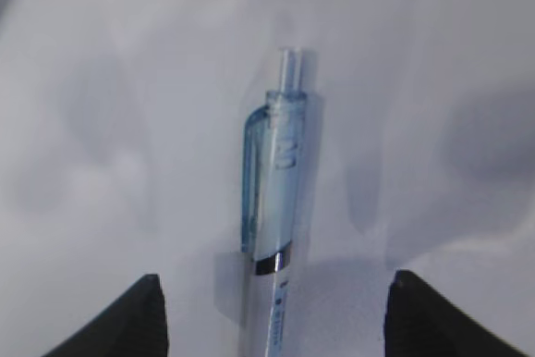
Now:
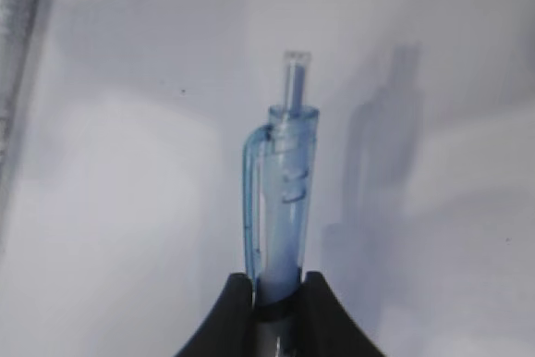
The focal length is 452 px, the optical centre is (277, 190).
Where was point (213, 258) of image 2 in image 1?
[209, 185]
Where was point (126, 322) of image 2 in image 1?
[83, 243]
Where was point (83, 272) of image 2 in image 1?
[45, 170]
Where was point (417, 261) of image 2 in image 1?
[435, 234]
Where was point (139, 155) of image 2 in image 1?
[152, 37]
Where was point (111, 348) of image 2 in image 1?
[56, 272]
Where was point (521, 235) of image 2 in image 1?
out of view
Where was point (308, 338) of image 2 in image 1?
on the gripper
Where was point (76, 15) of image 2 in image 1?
out of view
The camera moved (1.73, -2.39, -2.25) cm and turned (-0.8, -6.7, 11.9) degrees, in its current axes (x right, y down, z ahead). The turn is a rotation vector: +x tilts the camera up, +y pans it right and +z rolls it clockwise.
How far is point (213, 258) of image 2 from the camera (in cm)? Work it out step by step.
Match in image 1: (209, 185)
Lens distortion: small
Without the rotation = (209, 185) rotated by (0.8, 6.7, -11.9) degrees = (262, 187)
Shift in y = 187 - 258 = -71 px
Pixels from centre = 187 - 190 = -3 px
Depth = (focal length * move down - pixels from centre * move ahead) / shift = (452 * (-2.39) - (-3) * (-2.25)) / (-71) = (-1080.28 - 6.75) / (-71) = -1087.03 / (-71) = 15.3 cm
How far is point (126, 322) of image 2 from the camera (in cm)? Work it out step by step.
Match in image 1: (83, 243)
Lens distortion: small
Without the rotation = (83, 243) rotated by (0.8, 6.7, -11.9) degrees = (156, 267)
Shift in y = 267 - 322 = -55 px
Pixels from centre = 267 - 190 = 77 px
Depth = (focal length * move down - pixels from centre * move ahead) / shift = (452 * (-2.39) - 77 * (-2.25)) / (-55) = (-1080.28 - (-173.25)) / (-55) = -907.03 / (-55) = 16.5 cm
